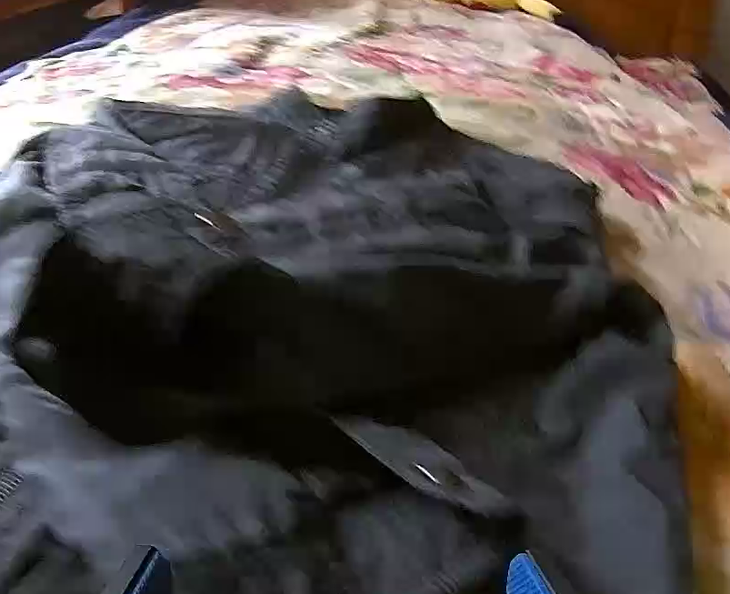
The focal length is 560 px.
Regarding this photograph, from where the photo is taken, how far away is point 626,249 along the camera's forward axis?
43.3 centimetres

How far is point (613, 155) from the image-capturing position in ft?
2.110

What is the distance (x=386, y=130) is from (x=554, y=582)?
418mm

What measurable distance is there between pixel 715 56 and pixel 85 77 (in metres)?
1.825

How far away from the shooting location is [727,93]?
1.257 m

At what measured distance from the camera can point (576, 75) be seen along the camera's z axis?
1.041m

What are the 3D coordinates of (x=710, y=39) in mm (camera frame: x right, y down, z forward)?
(1113, -907, 1458)

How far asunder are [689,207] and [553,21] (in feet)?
3.405

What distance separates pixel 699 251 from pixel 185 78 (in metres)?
0.656

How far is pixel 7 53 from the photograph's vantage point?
4.142 ft

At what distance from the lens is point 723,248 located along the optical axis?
494 mm

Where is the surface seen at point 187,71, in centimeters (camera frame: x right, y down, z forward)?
(-24.9, -33.9, 74.9)

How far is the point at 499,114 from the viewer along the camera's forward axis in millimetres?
681

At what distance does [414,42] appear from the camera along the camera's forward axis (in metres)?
1.109

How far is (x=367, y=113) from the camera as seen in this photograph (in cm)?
46.5

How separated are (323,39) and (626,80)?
66.9 centimetres

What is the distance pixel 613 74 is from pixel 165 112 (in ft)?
3.502

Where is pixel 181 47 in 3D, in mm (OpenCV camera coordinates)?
(-311, -454, 892)
